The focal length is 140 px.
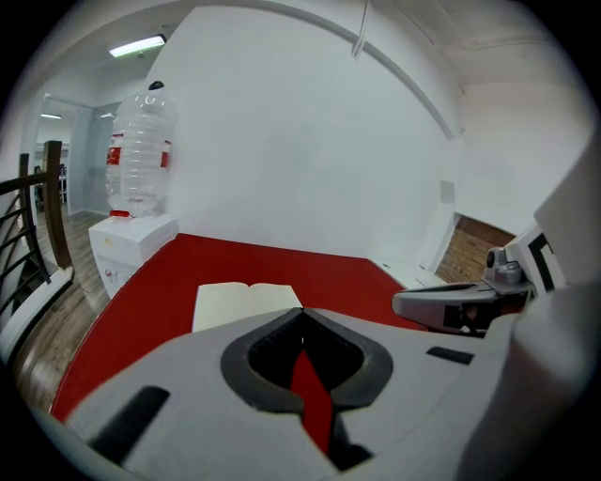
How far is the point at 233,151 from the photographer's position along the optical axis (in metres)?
0.529

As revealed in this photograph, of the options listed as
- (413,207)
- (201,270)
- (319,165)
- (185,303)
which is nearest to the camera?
(185,303)

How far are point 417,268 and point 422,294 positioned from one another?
1.451 metres

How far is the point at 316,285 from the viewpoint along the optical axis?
1.765ft

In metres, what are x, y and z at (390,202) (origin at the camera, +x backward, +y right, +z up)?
(-0.869, 0.618, 0.263)

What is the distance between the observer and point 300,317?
9.4cm

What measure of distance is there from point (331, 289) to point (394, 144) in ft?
3.183

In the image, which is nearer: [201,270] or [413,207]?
[201,270]

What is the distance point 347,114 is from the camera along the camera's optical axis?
22.91 inches

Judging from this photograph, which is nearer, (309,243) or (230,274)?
(230,274)

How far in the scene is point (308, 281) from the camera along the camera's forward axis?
547mm

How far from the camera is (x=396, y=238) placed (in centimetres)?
102.1

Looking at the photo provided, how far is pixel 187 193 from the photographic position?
0.532 m

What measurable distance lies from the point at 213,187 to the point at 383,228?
1.073 meters

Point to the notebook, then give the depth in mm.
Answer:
[247, 302], 359 mm

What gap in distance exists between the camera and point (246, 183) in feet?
1.966

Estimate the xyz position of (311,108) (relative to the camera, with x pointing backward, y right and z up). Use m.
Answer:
(-0.534, 0.050, 0.636)

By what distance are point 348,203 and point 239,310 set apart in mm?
745
